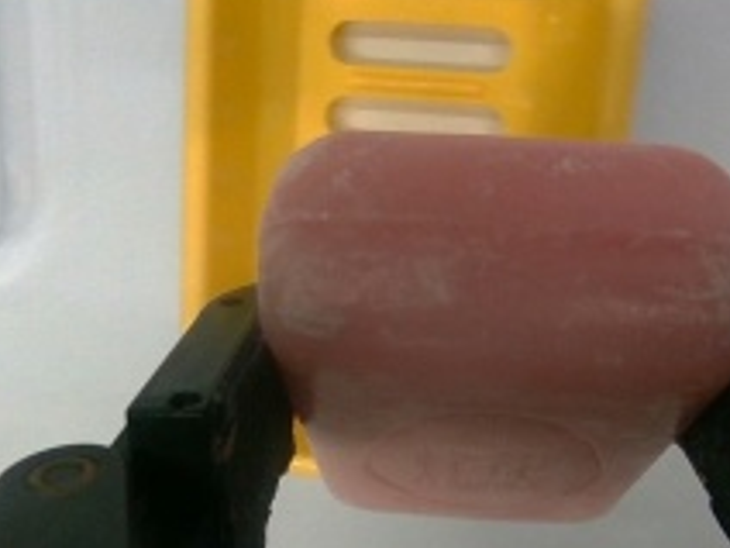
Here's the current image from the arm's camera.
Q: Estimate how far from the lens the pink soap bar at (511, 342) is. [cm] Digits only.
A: 7.2
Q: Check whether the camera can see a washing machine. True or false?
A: False
